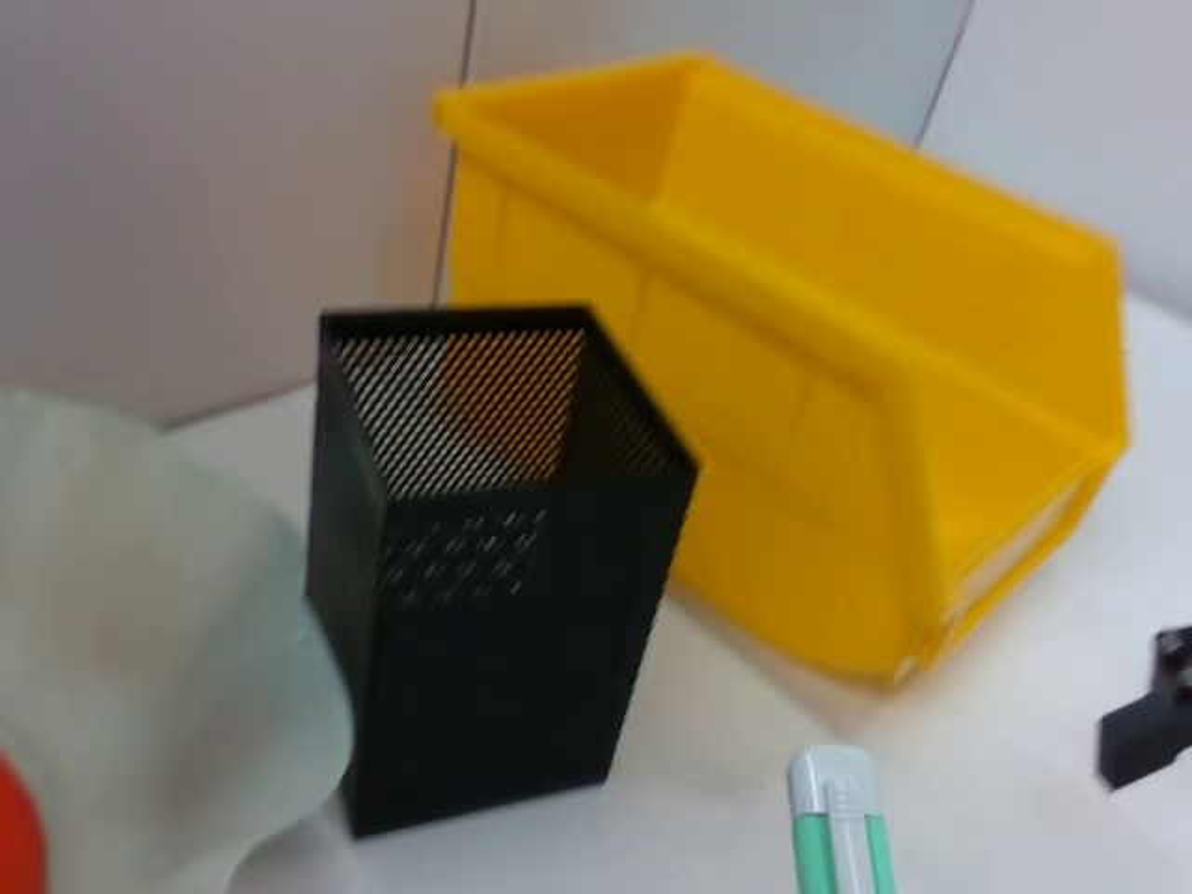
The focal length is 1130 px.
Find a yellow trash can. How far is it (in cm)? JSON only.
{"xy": [837, 373], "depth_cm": 30.1}
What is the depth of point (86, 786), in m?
0.277
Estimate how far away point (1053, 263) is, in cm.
37.8
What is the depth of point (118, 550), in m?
0.300
